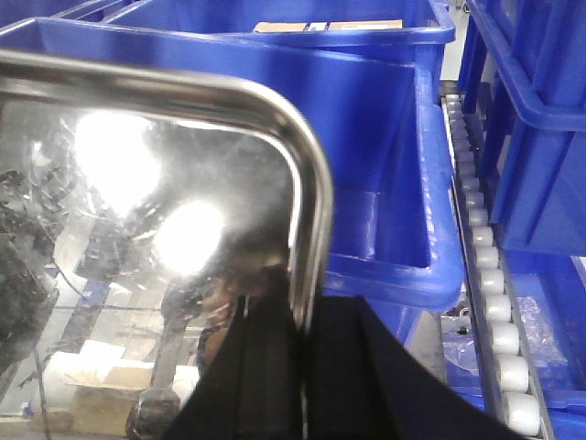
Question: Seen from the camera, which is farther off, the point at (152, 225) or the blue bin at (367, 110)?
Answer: the blue bin at (367, 110)

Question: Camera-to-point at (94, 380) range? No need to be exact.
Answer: 7in

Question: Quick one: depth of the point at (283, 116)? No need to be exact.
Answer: 5in

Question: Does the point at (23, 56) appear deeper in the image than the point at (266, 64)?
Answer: no

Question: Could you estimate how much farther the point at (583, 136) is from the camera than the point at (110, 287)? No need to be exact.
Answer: 8in

